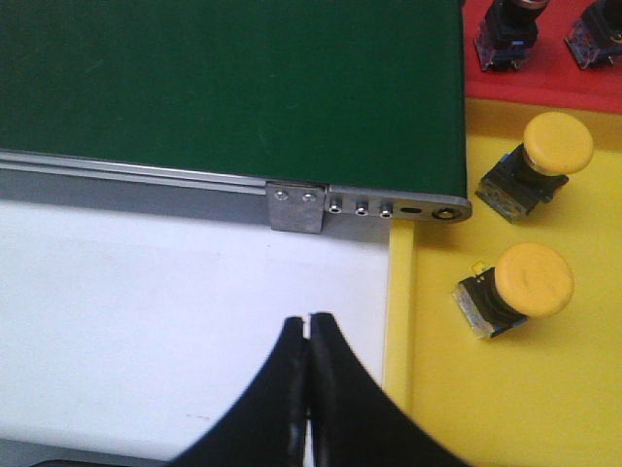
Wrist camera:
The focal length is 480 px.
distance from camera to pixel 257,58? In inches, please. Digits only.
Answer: 11.3
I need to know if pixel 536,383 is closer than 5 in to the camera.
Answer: no
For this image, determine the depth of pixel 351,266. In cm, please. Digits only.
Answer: 31.6
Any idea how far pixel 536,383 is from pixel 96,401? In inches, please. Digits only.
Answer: 10.3
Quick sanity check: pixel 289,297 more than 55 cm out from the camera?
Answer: no
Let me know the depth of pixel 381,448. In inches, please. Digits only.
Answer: 2.5
